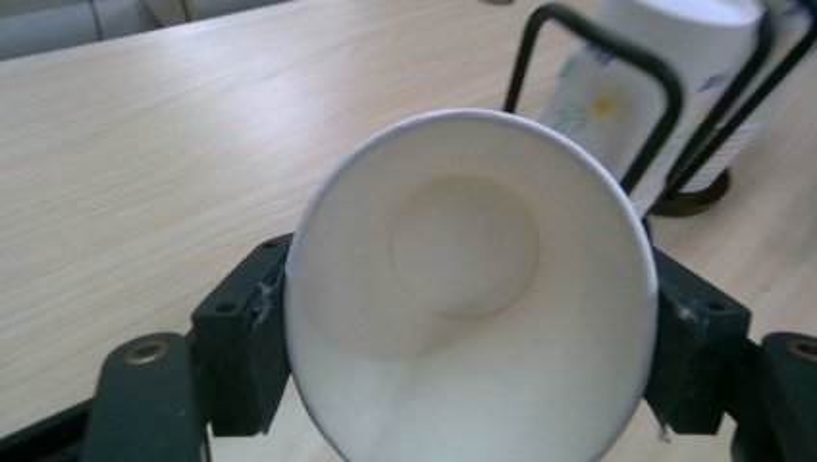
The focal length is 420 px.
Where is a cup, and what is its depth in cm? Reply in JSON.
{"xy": [473, 289], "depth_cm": 11.2}
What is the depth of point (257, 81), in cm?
32.2
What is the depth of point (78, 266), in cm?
20.9
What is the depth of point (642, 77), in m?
0.150
